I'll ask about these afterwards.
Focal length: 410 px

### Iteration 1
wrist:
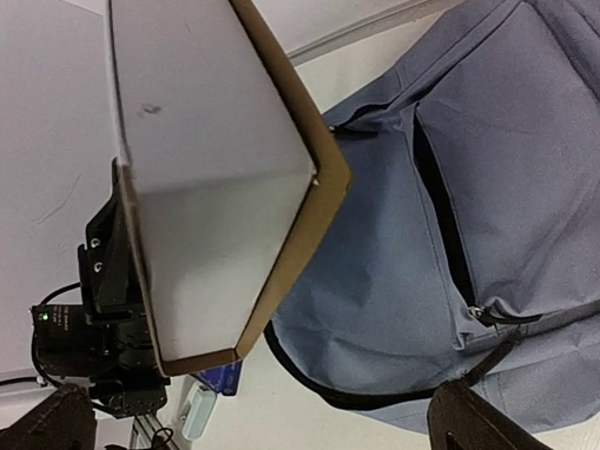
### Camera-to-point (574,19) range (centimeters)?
23

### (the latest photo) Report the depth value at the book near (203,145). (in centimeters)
8


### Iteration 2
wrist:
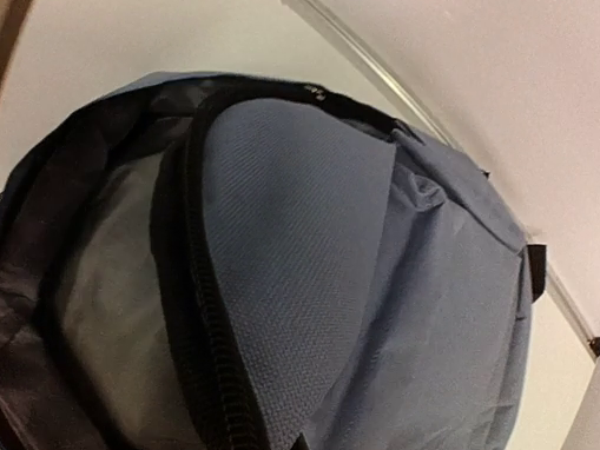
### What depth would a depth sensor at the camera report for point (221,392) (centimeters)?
8

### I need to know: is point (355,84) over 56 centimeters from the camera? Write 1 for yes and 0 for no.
0

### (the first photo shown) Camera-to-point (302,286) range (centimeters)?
39

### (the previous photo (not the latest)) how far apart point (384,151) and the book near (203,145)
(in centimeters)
35


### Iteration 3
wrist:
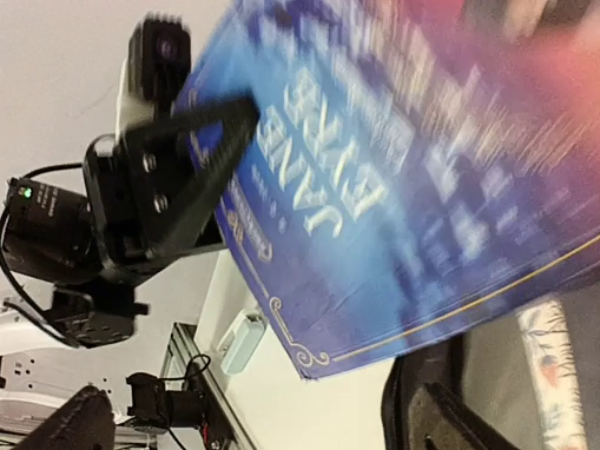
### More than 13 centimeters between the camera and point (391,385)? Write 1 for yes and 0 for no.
1

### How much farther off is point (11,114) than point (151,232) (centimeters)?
33

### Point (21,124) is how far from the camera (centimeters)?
51

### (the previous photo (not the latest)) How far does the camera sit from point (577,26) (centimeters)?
25

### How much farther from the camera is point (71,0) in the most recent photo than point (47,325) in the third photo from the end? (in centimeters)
21

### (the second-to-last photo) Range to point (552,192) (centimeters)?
40

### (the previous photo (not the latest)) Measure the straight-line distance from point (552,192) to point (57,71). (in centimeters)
51

